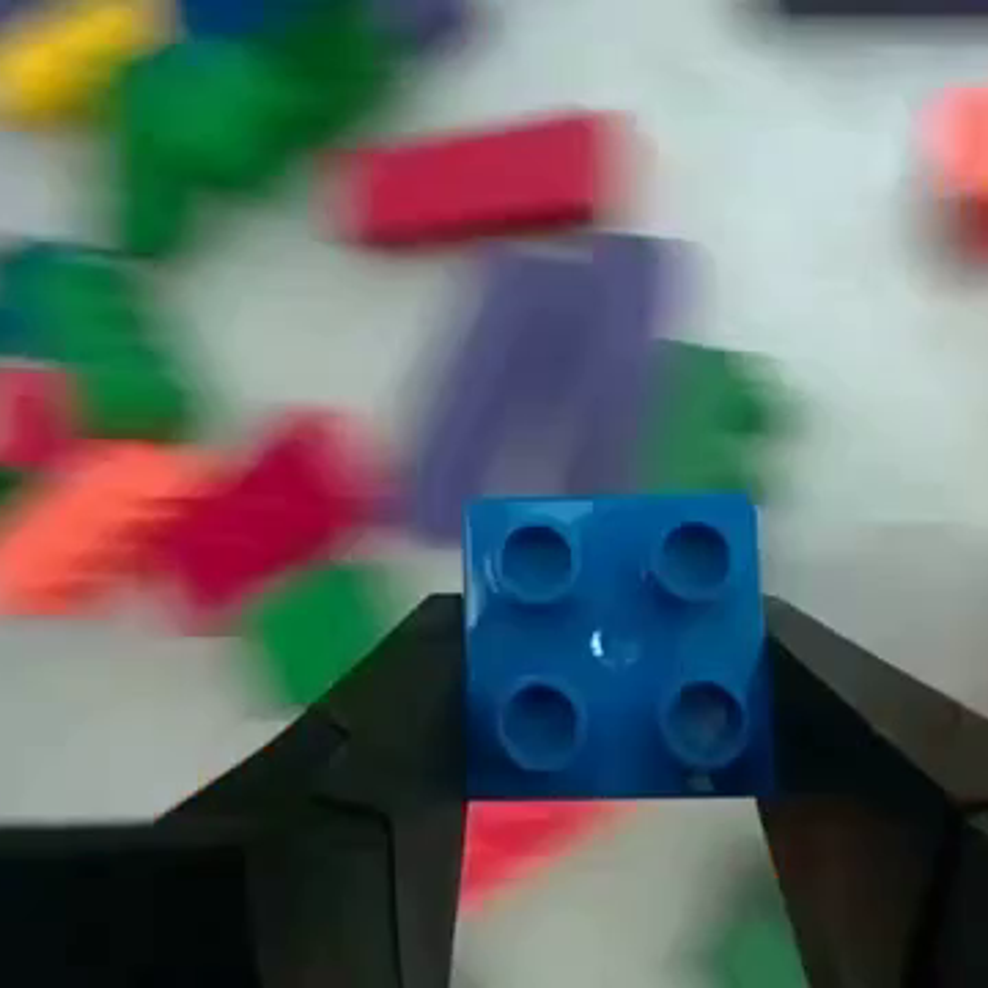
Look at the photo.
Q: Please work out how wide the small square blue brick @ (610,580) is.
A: 30 mm
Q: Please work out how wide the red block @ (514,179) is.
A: 28 mm
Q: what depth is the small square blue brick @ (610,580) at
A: 88 mm
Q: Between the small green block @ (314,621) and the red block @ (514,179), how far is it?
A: 122 mm
